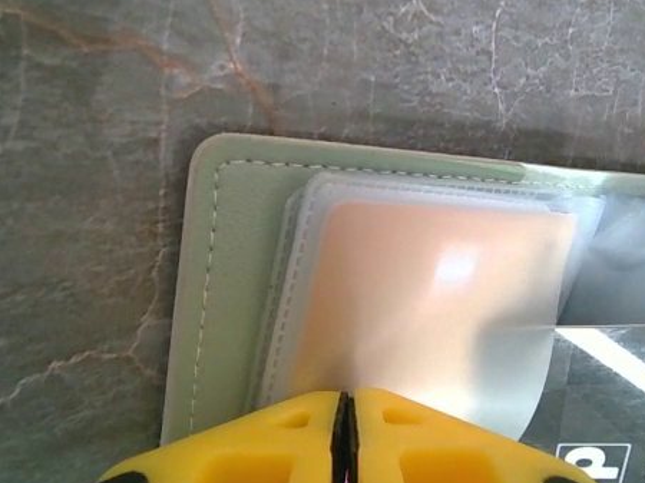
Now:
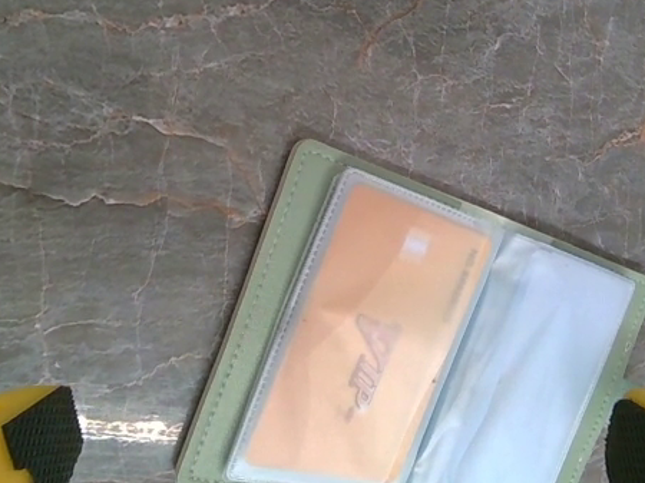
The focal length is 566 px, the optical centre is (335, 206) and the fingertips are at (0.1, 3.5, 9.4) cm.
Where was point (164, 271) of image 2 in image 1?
[22, 188]
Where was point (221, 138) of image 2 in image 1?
out of view
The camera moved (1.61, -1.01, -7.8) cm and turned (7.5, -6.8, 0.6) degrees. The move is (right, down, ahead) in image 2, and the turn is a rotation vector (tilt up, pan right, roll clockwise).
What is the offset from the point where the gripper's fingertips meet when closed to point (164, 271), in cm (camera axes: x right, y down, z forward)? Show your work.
In image 1: (22, 188)
Lens distortion: small
Without the rotation = (22, 188) rotated by (-7.5, 6.8, -0.6) degrees = (104, 264)
Disparity in x = 104 - 164 = -60 px
Pixels from centre = 104 - 335 = -231 px
Depth = (focal length * move right - pixels from centre * move ahead) / disparity = (566 * 1.61 - (-231) * (-7.8)) / (-60) = (911.26 - 1801.8) / (-60) = -890.54 / (-60) = 14.8 cm
Right of the camera = (x - centre x) * depth / focal length = (164 - 335) * 14.8 / 566 = -4.5 cm
Down from the camera = (y - centre y) * depth / focal length = (271 - 206) * 14.8 / 566 = 1.7 cm
From the fingertips = (right, down, depth) - fingertips = (-4.5, 1.7, 14.8) - (0.1, 3.5, 9.4) = (-4.6, -1.8, 5.4) cm
Between the fingers? no
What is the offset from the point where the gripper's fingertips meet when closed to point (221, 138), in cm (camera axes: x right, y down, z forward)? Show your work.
In image 1: out of view, so can't triangulate
Depth: about 14.9 cm
Right of the camera = (x - centre x) * depth / focal length = (221 - 335) * 14.9 / 566 = -3.0 cm
Down from the camera = (y - centre y) * depth / focal length = (138 - 206) * 14.9 / 566 = -1.8 cm
From the fingertips = (right, down, depth) - fingertips = (-3.0, -1.8, 14.9) - (0.1, 3.5, 9.4) = (-3.1, -5.3, 5.5) cm
Between the fingers? no
